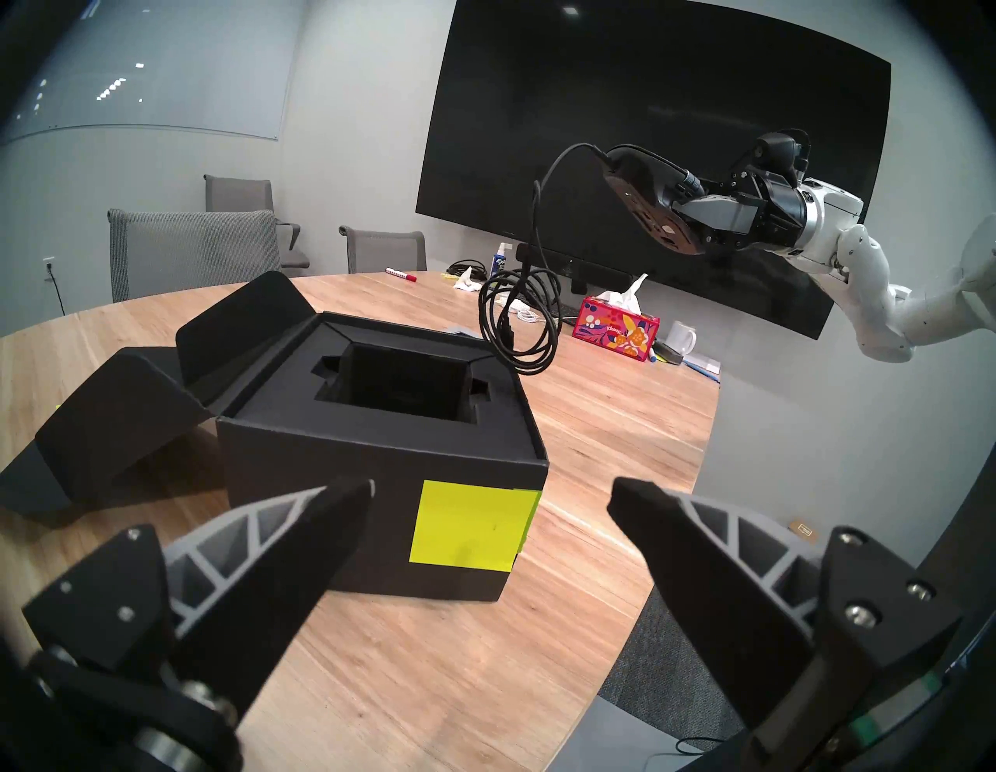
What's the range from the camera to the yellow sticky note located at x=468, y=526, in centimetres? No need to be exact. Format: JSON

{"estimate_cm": 26}

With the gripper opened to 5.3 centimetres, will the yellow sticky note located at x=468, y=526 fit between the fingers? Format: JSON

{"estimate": false}

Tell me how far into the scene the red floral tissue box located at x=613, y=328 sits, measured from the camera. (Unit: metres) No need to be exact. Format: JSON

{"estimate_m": 1.10}

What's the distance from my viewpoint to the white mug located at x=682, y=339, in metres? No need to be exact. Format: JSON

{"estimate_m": 1.24}

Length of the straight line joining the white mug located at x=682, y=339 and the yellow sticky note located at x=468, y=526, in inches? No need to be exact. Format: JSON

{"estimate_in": 47}

